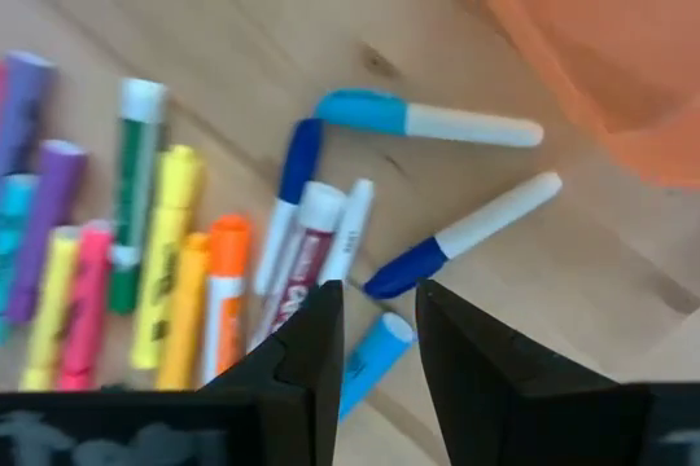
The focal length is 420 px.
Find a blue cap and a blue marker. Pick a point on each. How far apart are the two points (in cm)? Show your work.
Blue cap: at (420, 263), depth ≈ 17.3 cm
Blue marker: at (363, 109), depth ≈ 16.7 cm
Gap across the image ≈ 6.6 cm
Depth gap = 17.3 - 16.7 = 0.6 cm
Distance = sqrt(gap across the image^2 + depth gap^2) = sqrt(6.6^2 + 0.6^2) = 6.6 cm
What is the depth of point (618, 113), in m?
0.149
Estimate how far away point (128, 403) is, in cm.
3.6
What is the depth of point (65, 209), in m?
0.233
